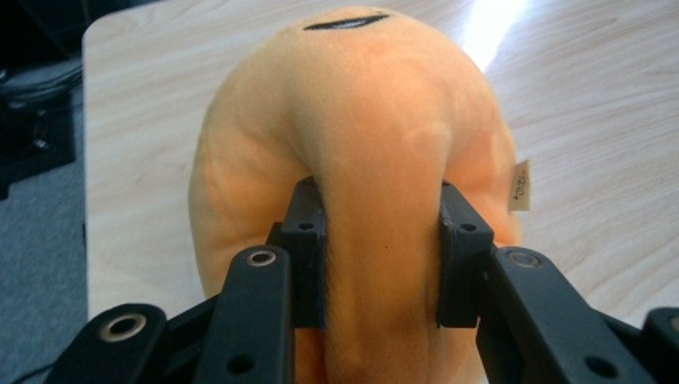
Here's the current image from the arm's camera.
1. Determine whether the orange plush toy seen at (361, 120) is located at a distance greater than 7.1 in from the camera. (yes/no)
no
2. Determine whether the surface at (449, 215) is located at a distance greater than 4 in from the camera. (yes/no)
no
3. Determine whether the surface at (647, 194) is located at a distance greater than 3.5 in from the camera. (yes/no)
yes
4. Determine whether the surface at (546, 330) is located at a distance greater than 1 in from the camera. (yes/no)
yes
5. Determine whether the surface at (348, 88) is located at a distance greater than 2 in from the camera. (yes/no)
yes
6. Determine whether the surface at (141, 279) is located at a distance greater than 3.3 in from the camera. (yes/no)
yes
